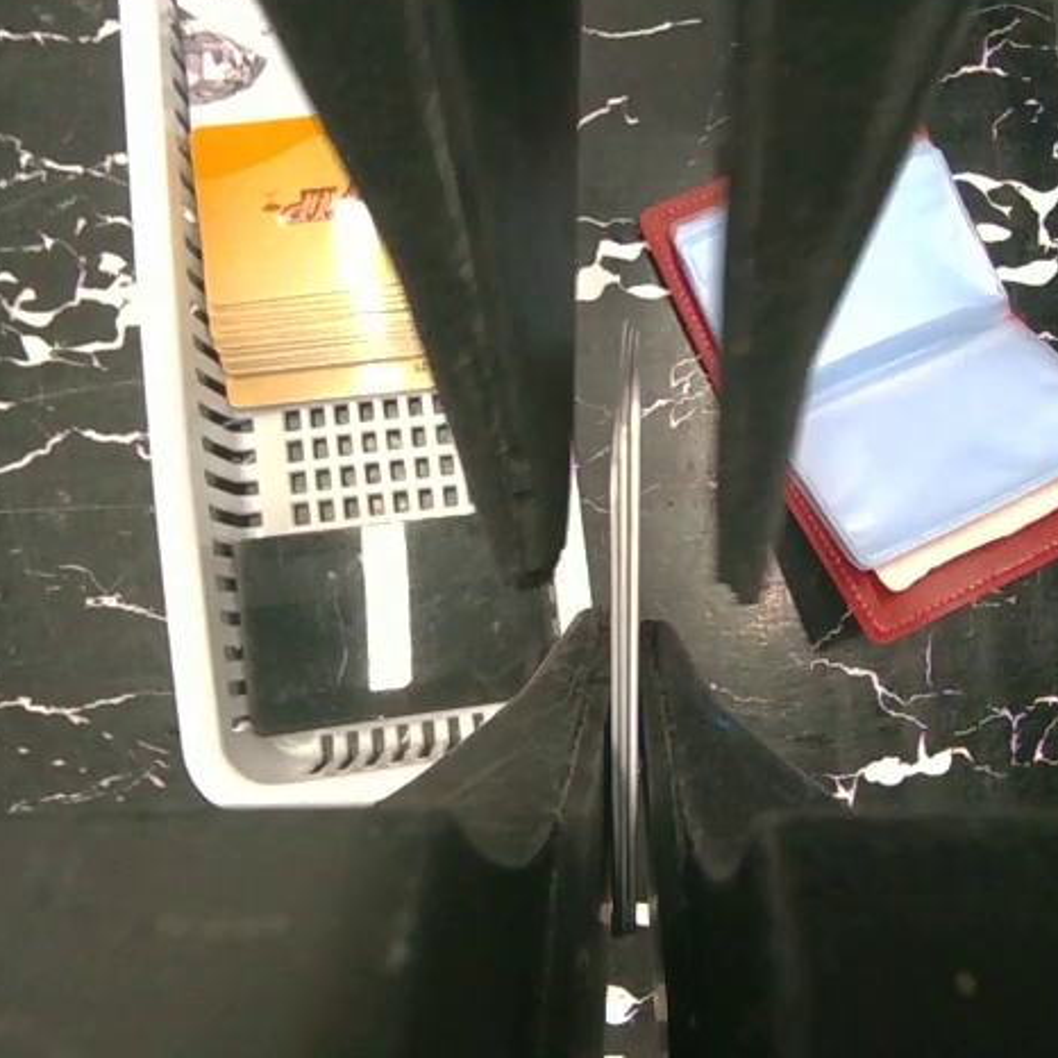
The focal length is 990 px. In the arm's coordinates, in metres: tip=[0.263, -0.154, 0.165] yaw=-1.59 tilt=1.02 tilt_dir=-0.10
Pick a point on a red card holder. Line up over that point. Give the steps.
Red card holder: at (888, 614)
Going straight down, the gripper lands at: (563, 650)
Offset right in the image ~ 0.091 m
Offset up in the image ~ 0.011 m
Image right, in the arm's axes = (cos(yaw), sin(yaw)) = (cos(-1.59), sin(-1.59)) = (-0.019, -1.000)
Image up, in the arm's axes = (-sin(yaw), cos(yaw)) = (1.000, -0.019)
Move = offset right * image right + offset up * image up = 0.091 * (-0.019, -1.000) + 0.011 * (1.000, -0.019) = (0.009, -0.091) m
Target = tip + move = (0.263, -0.154) + (0.009, -0.091) = (0.272, -0.245) m
Distance to move = sqrt(0.009**2 + (-0.091)**2) = 0.091 m
Already lined up (within 0.02 m)? 0.091 >= 0.02, so no
